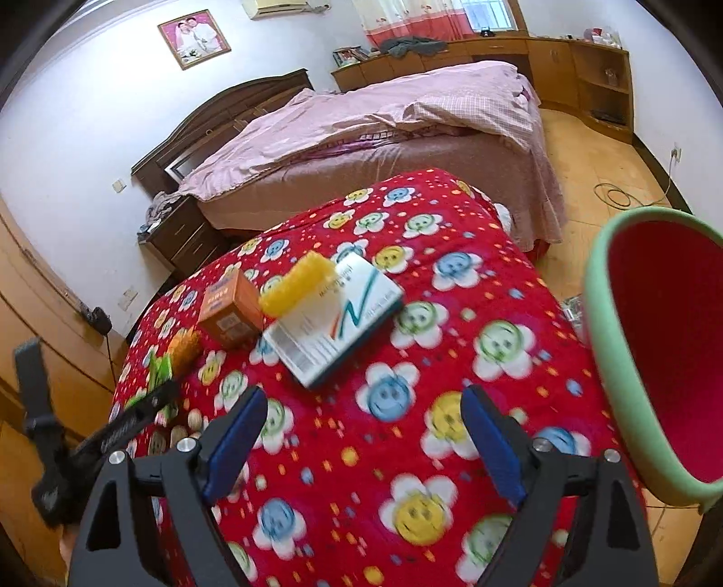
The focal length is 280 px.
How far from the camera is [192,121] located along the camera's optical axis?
4.882 ft

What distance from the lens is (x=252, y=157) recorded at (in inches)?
48.64

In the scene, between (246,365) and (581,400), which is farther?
(246,365)

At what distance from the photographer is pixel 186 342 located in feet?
0.795

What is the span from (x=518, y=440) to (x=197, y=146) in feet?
7.996

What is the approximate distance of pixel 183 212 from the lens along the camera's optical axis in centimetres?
144.3

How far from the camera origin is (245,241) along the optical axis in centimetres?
164.8

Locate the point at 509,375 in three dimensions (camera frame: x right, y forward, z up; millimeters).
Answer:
(82, 137, -34)

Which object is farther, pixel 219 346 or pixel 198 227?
pixel 198 227

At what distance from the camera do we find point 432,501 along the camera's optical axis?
114 mm

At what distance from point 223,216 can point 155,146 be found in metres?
0.986

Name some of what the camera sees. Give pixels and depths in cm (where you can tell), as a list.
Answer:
- yellow foam net (296, 289)
- orange box (228, 312): 21.3 cm
- bin (601, 316): 11.1 cm
- white box (335, 325): 17.8 cm

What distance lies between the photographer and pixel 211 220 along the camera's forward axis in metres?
1.563

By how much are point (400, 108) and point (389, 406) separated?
88.4cm

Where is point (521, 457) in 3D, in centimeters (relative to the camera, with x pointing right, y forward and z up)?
(4.8, 6.6, -4.3)

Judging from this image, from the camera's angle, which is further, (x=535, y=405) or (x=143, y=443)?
(x=143, y=443)

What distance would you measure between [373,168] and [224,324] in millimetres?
753

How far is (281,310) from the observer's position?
0.181 metres
